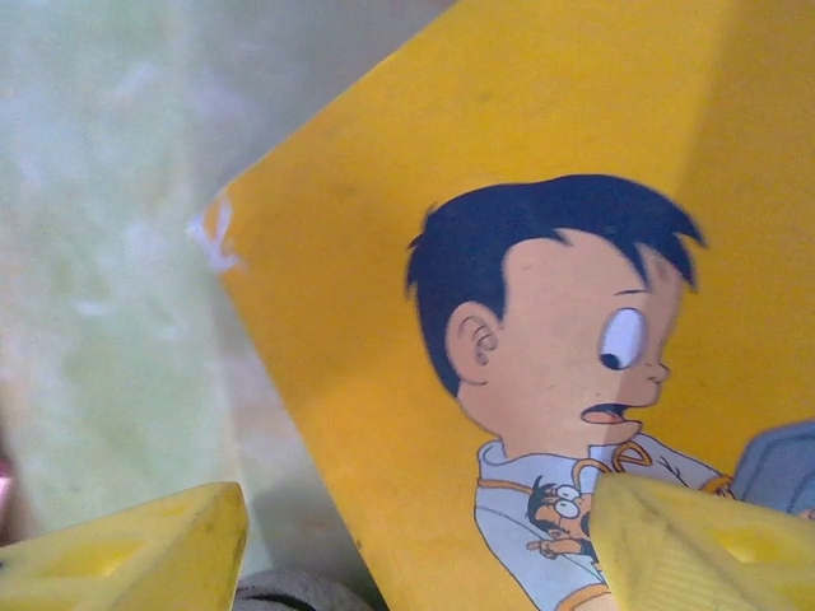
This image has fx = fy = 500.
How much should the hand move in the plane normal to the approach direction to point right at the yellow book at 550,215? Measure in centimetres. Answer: right 2.3 centimetres, up 5.0 centimetres
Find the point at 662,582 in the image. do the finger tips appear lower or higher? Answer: higher
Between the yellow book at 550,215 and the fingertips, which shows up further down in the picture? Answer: the fingertips
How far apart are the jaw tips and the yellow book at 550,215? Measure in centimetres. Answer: 5.8 centimetres
